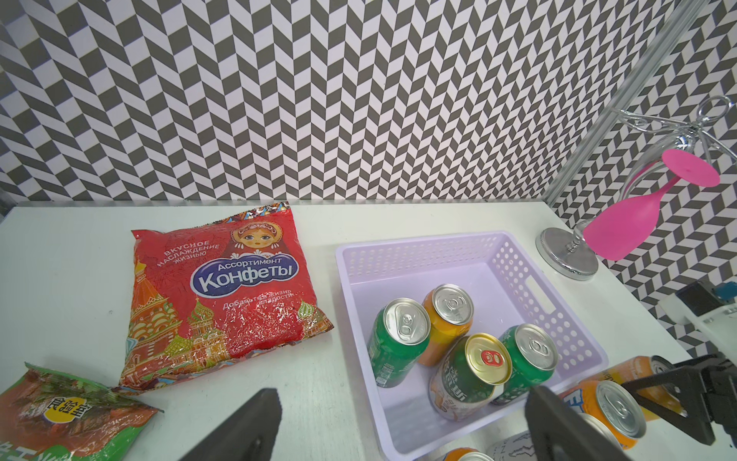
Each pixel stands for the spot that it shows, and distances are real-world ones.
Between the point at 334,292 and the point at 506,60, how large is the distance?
20.55 inches

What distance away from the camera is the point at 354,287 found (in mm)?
442

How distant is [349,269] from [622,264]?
0.75 metres

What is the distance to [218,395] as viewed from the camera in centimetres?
29.7

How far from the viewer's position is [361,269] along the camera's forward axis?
428 mm

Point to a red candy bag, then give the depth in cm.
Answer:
(223, 319), 30.5 cm

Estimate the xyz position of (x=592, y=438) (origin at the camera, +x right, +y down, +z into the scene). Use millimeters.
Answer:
(52, 46, 66)

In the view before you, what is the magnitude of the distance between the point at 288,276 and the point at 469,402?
0.27 m

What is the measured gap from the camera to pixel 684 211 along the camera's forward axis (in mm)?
576

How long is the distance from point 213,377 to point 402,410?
0.23 m

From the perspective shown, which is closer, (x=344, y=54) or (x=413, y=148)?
(x=344, y=54)

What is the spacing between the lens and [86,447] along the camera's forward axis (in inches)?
8.78

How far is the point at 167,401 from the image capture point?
0.28 meters

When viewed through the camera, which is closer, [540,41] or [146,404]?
[146,404]

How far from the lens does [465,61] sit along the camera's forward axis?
478mm

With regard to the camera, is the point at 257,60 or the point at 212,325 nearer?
the point at 212,325

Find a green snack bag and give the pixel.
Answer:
(60, 415)

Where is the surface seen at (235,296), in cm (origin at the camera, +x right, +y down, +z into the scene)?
(-19.4, 5.9, 32.4)

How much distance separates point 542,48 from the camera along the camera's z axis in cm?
50.9
